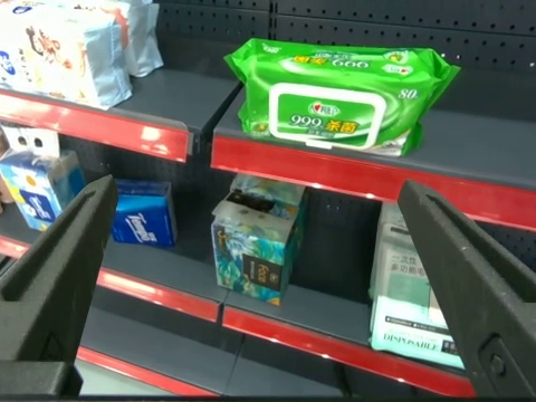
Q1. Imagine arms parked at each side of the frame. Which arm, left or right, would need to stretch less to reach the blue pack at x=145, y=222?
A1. left

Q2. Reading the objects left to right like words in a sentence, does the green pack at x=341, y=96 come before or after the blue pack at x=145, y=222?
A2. after

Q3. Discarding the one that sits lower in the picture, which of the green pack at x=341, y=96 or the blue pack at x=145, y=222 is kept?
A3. the green pack

